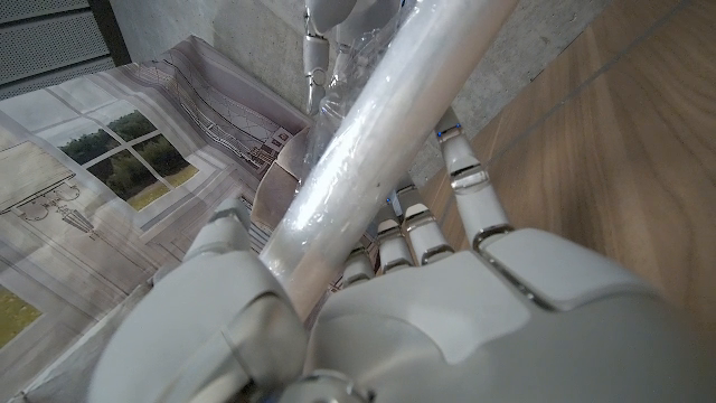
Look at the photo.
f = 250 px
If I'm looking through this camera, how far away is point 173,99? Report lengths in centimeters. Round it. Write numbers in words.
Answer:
sixty-eight centimetres
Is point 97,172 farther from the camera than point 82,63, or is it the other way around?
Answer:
point 82,63
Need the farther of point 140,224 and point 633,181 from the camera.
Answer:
point 140,224
